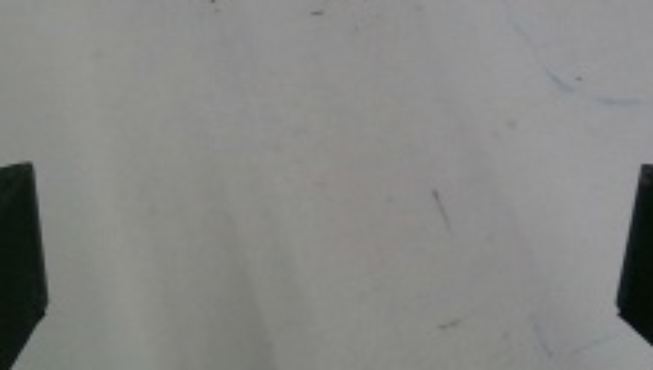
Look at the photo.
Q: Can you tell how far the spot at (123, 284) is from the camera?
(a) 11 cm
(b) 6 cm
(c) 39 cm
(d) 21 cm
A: (d)
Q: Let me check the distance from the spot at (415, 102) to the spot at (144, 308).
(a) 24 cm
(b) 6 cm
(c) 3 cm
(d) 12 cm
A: (d)
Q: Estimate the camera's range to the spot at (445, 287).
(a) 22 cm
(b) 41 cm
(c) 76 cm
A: (a)
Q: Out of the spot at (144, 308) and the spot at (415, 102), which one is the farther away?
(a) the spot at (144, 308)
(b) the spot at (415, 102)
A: (b)
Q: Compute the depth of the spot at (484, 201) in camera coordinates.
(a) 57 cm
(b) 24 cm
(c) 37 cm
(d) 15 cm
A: (b)
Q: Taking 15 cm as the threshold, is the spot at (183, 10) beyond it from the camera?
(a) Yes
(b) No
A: (a)
